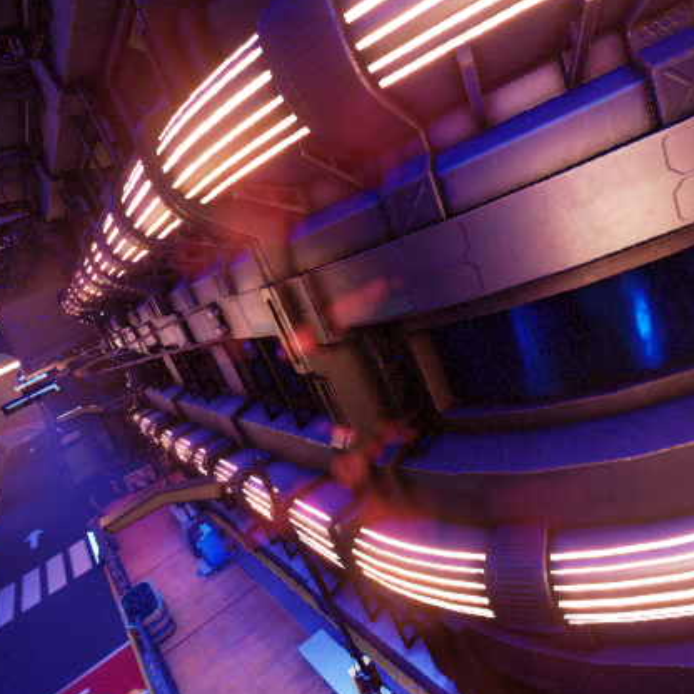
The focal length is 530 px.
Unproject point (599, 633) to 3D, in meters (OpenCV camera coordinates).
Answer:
(2.64, 3.02, 5.46)

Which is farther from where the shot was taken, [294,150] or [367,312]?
[367,312]

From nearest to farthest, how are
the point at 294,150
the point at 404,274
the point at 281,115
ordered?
the point at 281,115, the point at 294,150, the point at 404,274

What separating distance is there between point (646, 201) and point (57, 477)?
40.9 m

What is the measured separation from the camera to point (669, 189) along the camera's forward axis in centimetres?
385

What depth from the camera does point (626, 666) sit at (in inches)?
205

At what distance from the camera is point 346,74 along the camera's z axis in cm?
355

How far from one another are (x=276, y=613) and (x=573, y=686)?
347 inches

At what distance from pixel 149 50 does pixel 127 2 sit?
2533mm

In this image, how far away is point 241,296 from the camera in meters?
7.21

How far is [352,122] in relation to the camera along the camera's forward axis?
155 inches

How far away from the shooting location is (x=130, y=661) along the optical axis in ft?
44.2

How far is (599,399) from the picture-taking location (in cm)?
490

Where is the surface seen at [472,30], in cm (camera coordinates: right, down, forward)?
(75, -189, 347)

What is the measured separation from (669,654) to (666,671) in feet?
0.53

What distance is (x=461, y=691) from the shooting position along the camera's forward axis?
7217mm

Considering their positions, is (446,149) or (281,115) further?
(446,149)

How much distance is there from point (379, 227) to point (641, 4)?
226 centimetres

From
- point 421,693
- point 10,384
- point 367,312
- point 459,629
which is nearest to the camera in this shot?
point 367,312

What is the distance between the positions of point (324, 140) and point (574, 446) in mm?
3375

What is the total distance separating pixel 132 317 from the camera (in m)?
13.8

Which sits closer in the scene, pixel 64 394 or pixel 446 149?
pixel 446 149

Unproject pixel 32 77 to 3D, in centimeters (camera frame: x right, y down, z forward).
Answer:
(-564, -476, 978)
